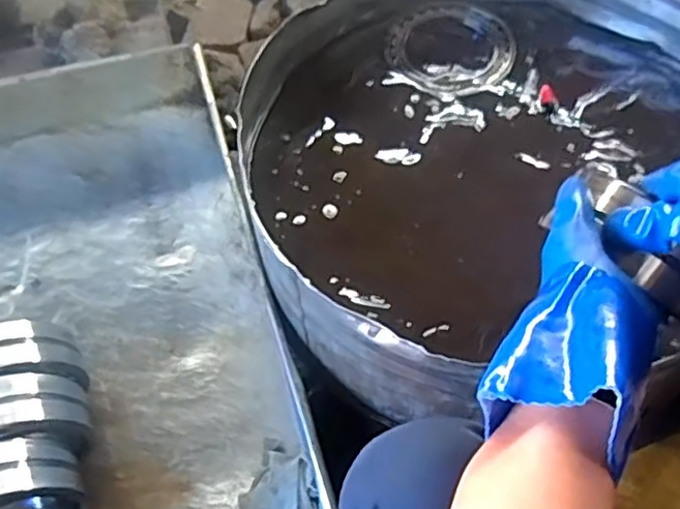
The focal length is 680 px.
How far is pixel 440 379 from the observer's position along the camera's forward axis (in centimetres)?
57.8

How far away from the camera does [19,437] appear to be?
2.138 feet

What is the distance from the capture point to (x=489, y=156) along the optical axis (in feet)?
2.466

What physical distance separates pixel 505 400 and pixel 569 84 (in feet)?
1.768

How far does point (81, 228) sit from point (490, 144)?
1.831 ft

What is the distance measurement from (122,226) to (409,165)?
16.63 inches

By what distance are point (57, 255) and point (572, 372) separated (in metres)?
0.751

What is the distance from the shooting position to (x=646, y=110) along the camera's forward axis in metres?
0.768

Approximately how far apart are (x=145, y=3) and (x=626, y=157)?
86.9cm

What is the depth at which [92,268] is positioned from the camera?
90.6 cm

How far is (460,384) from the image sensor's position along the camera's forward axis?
57.1cm

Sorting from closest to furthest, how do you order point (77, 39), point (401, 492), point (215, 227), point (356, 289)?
point (401, 492) → point (356, 289) → point (215, 227) → point (77, 39)

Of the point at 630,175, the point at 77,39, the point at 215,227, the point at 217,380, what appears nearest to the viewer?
the point at 630,175

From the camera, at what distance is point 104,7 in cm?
116.8

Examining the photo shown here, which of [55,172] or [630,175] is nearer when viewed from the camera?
[630,175]

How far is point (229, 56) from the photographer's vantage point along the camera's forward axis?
1213 millimetres

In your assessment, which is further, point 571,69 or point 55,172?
point 55,172

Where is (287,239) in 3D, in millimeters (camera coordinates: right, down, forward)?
(-54, -15, 698)

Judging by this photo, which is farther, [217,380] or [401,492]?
[217,380]

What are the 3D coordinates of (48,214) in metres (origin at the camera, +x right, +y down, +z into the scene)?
(-0.403, -0.054, 0.953)

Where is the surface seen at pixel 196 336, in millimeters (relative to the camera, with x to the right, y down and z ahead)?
(-179, 103, 845)

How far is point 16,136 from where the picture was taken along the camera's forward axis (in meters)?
1.010

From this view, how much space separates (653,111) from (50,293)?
0.770 metres
